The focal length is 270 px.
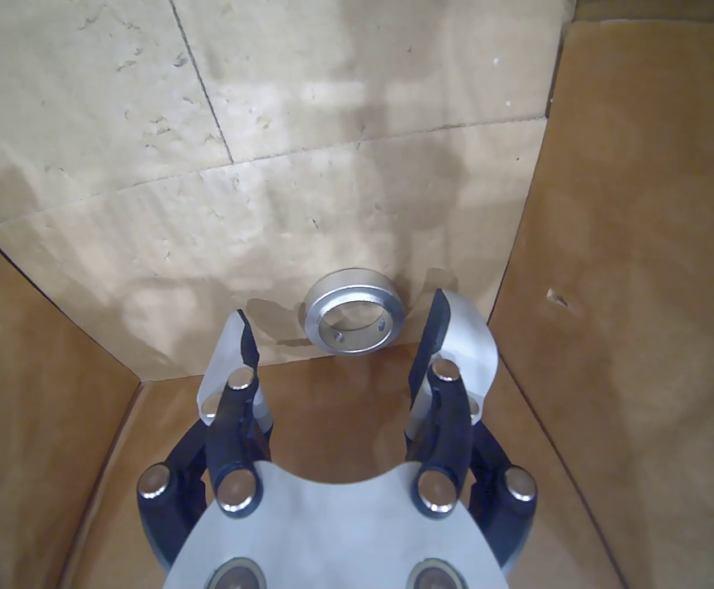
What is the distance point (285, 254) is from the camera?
0.391ft

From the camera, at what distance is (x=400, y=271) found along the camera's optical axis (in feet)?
0.432

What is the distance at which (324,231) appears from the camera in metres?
0.114

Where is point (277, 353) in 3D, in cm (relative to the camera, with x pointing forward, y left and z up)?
(16.5, 4.3, -3.6)

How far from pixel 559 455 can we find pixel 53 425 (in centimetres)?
23.6

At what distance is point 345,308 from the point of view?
143 mm

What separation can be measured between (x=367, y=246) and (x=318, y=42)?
0.072m

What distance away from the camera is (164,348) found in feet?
0.503

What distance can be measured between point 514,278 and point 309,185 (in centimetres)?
10.6

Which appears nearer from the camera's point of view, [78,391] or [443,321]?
[443,321]

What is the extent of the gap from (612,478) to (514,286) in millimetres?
83

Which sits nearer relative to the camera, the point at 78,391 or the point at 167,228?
the point at 167,228

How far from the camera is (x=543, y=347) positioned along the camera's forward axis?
0.118 m

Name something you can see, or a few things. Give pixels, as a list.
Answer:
- silver metal ring (352, 341)

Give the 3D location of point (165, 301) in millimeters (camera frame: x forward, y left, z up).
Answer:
(131, 89, -3)

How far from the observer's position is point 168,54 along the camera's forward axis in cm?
7.0

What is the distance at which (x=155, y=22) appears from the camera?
0.211 feet

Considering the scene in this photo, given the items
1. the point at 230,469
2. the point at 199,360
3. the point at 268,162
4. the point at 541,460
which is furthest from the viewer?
the point at 199,360
